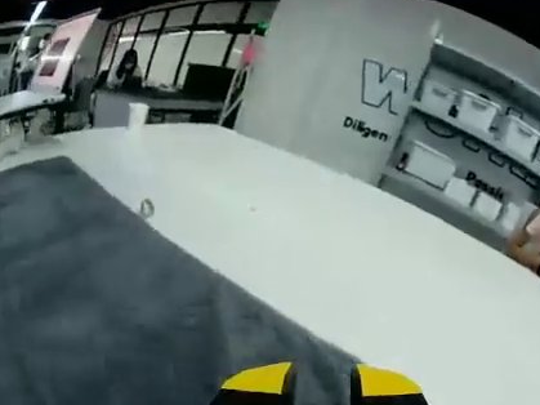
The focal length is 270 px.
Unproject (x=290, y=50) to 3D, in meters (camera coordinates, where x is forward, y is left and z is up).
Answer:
(2.606, -0.157, 1.634)

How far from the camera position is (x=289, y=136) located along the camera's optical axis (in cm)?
283.7

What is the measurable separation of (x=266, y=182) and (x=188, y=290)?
406mm

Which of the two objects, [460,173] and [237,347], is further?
[460,173]

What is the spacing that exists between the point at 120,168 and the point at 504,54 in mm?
2985

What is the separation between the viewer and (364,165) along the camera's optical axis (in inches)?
99.60

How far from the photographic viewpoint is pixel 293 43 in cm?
257.4

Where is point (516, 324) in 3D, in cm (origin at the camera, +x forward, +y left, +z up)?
(31.1, -45.0, -21.2)

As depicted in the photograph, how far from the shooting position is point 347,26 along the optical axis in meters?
2.306

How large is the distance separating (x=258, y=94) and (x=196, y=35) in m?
2.221

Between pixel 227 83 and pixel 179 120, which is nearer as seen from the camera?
pixel 179 120

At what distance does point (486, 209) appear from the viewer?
1692 millimetres

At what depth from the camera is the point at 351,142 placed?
255.9 centimetres

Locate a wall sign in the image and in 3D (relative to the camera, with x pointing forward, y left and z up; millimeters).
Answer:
(364, 129), at (2475, -882, 728)

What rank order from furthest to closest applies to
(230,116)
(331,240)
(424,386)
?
(230,116), (331,240), (424,386)

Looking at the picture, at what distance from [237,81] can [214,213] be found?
2.635 m

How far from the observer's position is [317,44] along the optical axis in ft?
8.147

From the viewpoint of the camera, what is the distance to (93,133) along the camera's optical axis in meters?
0.717
